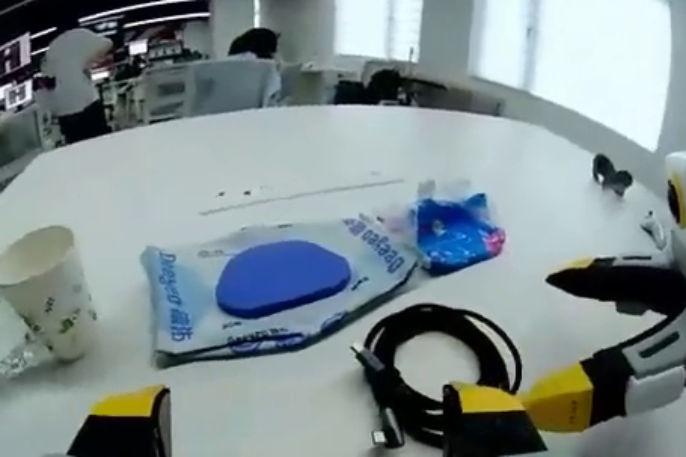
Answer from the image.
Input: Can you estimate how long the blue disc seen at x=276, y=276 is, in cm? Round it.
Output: The longest measurement of the blue disc seen at x=276, y=276 is around 11 cm.
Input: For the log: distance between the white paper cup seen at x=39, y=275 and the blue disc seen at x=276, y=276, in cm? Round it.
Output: Taking depth into account, the white paper cup seen at x=39, y=275 and the blue disc seen at x=276, y=276 are 17 cm apart.
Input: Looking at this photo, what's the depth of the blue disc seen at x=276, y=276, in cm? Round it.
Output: The blue disc seen at x=276, y=276 appears at a camera distance of 25 cm.
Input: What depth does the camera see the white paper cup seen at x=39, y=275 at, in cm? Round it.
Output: The image puts the white paper cup seen at x=39, y=275 at a depth of 14 cm.
